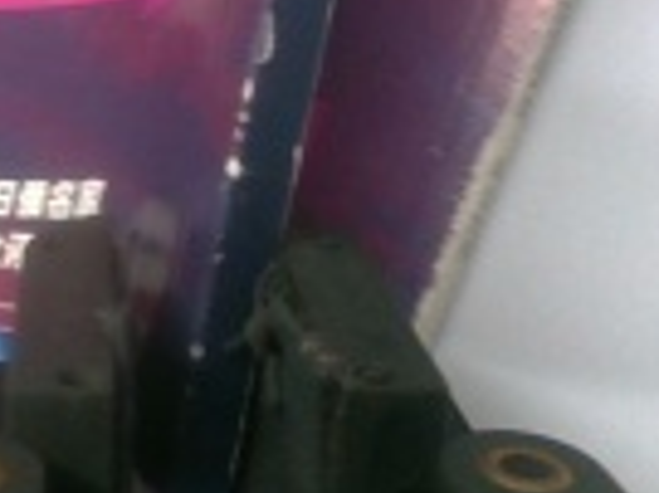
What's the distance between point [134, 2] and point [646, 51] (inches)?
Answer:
2.1 inches
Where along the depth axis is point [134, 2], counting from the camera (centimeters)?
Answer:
10.9 centimeters
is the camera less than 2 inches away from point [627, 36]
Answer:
no
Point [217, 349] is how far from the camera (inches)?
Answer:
3.6 inches
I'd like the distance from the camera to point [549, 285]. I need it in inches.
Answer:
4.7 inches
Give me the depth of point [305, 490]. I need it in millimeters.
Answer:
79 millimeters
